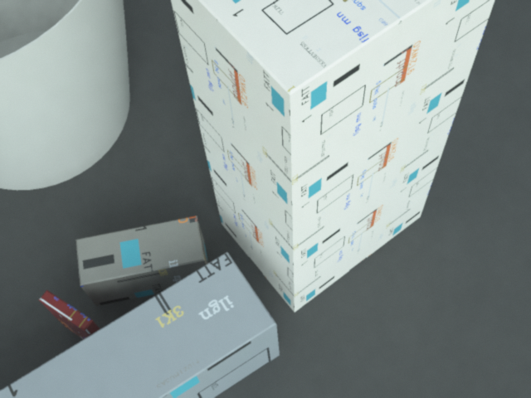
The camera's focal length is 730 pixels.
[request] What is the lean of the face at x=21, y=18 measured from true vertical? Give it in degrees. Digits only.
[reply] 10
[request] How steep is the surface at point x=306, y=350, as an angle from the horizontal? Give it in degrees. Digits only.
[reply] 0
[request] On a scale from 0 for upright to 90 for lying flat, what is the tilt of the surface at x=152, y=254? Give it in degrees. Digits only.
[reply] 90
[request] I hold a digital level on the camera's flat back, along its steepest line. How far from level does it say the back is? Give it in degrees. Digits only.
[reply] 27
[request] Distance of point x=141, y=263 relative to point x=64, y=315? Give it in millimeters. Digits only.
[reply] 54
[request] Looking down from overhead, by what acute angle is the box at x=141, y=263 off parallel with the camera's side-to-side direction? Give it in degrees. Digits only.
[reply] 11
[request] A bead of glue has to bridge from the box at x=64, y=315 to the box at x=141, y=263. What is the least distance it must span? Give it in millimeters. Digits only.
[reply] 14
